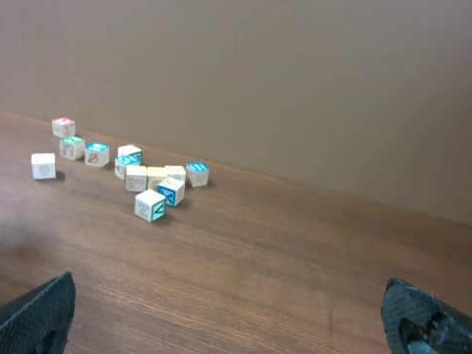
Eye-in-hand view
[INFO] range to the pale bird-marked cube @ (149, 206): 17 inches.
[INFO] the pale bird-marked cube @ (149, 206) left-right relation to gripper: Left.
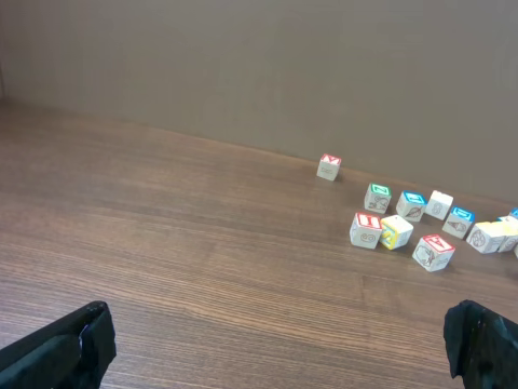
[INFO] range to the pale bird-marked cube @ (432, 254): 16 inches.
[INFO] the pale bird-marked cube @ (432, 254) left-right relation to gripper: Right.
